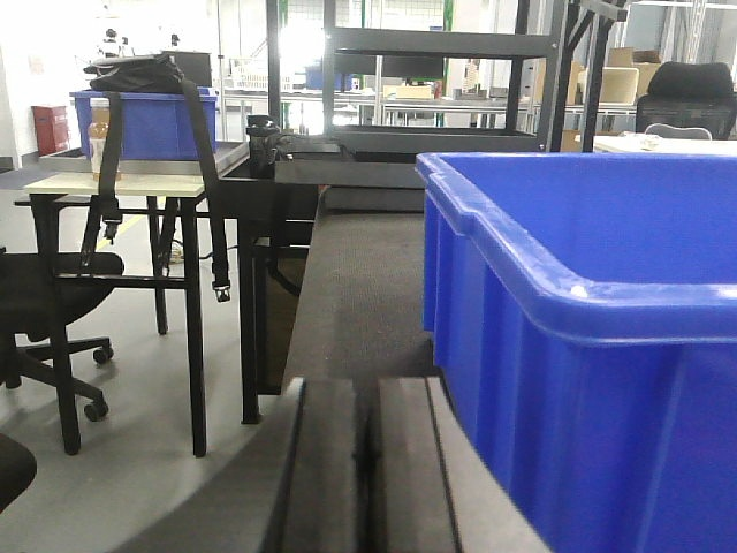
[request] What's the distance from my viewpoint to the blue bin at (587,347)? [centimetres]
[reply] Depth: 20.3 centimetres.
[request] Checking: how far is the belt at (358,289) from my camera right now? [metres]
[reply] I'd say 0.665 metres.
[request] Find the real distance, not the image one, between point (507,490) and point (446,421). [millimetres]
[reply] About 175 millimetres, straight-line.
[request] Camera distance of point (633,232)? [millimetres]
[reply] It's 535 millimetres away.
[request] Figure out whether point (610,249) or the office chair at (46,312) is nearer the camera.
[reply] Point (610,249), by the look of it.
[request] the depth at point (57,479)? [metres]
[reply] About 1.488 metres from the camera.
